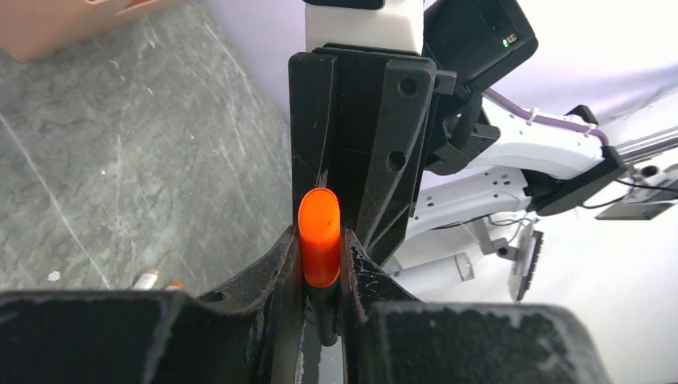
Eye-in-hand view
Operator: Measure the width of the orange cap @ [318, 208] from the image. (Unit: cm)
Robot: 1.4 centimeters
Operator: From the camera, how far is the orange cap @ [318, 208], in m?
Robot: 0.128 meters
